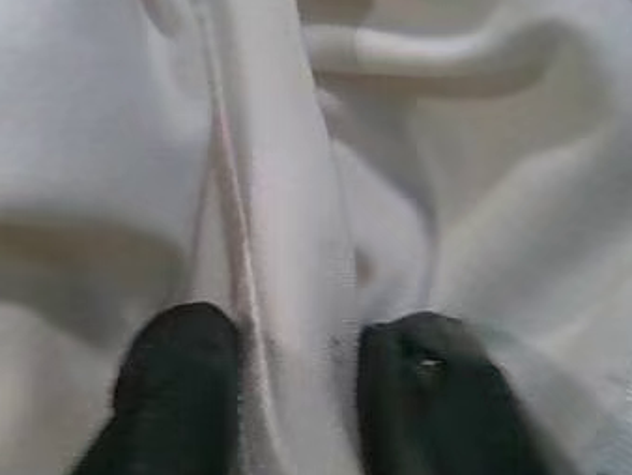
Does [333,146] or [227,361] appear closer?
[227,361]

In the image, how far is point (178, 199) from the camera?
0.10 m

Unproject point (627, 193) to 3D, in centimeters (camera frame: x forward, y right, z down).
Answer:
(10.3, 4.0, -0.5)

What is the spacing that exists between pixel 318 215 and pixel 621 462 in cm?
4.7

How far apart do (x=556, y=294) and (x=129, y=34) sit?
2.60 inches

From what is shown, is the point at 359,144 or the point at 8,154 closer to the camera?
the point at 8,154

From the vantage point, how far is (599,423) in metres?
0.10

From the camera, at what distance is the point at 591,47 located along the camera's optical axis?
0.10m

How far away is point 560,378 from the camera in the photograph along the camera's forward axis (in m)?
0.10

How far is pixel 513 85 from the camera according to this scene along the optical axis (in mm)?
107

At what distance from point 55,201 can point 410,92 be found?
5.4 centimetres

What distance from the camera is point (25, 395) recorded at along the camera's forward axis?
0.09 metres

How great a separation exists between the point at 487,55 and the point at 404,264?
30mm

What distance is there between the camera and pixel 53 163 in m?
0.09

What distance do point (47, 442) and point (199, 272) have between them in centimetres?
2.9

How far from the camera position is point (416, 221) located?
112 millimetres

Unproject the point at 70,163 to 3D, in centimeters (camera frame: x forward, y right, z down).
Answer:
(8.8, -2.9, -0.9)

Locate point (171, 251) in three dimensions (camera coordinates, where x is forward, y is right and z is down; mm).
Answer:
(100, -19, 2)

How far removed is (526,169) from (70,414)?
0.07 m

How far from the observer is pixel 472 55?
0.350 ft

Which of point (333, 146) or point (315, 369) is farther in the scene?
point (333, 146)
